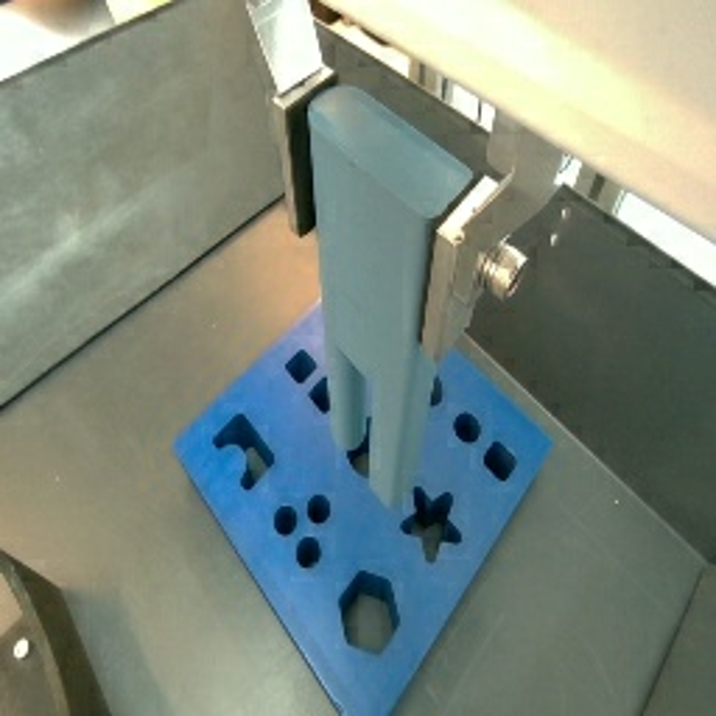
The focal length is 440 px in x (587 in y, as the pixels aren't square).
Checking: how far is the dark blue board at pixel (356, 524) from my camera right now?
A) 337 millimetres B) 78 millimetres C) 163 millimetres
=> A)
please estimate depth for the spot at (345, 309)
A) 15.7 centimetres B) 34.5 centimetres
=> A)
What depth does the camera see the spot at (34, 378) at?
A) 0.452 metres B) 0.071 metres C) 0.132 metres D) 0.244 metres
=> A)
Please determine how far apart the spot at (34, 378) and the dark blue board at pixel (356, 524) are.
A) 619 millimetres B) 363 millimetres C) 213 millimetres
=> B)
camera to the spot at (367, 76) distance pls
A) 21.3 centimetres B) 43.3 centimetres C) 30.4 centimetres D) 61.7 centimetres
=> B)
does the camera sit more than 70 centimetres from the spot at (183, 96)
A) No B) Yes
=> A)
